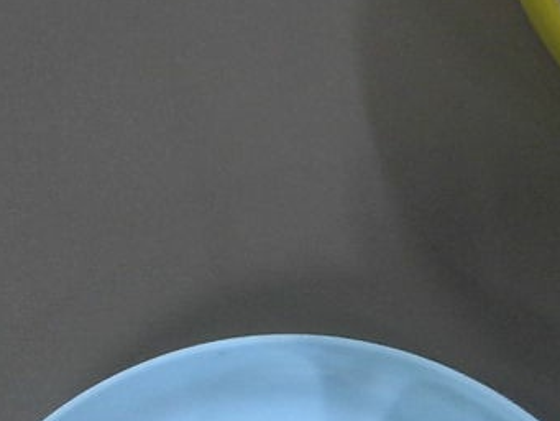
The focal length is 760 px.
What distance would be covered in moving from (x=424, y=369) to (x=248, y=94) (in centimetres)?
8.3

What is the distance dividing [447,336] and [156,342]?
76 millimetres

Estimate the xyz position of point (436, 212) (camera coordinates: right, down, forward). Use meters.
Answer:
(0.041, 0.001, 0.197)

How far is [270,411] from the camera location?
192 millimetres

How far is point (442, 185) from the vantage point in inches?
7.76

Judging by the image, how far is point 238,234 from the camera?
20.1 cm

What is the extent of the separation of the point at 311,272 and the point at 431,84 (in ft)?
0.19

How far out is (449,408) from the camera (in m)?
0.18

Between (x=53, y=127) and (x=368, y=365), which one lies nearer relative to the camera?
(x=368, y=365)

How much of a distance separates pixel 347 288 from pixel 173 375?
49 mm

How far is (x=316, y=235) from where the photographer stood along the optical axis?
0.20 meters

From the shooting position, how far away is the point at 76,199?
20.4 cm

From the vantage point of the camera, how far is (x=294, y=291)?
0.20 meters

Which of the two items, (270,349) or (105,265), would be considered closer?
(270,349)

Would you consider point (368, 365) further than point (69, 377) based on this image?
No

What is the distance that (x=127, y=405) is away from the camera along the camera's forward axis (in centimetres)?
18.7

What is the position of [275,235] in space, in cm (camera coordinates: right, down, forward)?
(-0.1, 0.7, 20.0)

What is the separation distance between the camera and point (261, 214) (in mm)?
200

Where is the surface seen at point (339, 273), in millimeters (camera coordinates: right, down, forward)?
(15, 16, 199)

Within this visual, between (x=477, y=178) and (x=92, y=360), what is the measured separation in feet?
0.36

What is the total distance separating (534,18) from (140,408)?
13.8cm
